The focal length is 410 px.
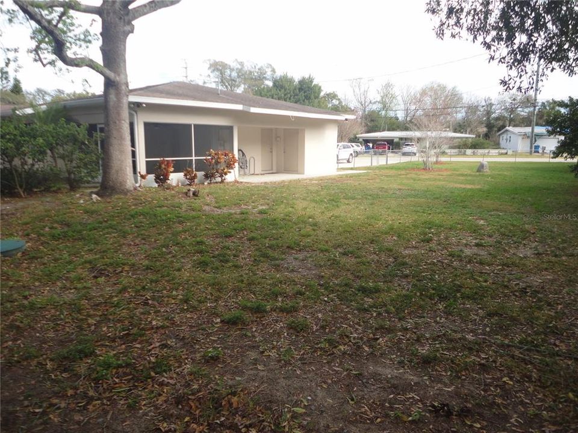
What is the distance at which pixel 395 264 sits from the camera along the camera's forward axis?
588 cm

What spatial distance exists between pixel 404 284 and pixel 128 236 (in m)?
4.74

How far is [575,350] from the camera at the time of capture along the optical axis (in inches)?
142

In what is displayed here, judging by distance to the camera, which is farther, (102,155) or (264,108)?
(264,108)

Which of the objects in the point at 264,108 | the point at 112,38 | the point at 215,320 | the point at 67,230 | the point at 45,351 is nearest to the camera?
the point at 45,351

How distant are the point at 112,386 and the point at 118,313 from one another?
1319 millimetres

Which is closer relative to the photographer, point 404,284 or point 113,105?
point 404,284

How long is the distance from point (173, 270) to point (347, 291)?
235cm

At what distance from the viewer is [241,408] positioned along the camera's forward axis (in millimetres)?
2854

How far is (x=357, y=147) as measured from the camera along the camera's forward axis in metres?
46.9

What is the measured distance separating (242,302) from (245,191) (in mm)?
8276

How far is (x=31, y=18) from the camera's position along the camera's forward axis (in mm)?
9711

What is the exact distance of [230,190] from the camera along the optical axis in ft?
41.4

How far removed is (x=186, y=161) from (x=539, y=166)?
70.4ft

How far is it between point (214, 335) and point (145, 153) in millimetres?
10753

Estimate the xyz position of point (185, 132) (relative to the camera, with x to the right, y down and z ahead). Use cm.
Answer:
(-367, -297, 1448)

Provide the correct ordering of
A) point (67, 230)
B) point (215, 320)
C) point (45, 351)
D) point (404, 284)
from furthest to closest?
point (67, 230) > point (404, 284) > point (215, 320) > point (45, 351)

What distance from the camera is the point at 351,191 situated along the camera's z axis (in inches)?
526

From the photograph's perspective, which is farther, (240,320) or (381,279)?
(381,279)

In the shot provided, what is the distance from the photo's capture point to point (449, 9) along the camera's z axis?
6340mm

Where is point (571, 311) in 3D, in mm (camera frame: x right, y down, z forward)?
(3012, 1019, 4379)

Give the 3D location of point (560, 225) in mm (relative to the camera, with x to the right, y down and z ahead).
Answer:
(5597, 193, 8461)

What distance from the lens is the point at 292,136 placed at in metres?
20.4
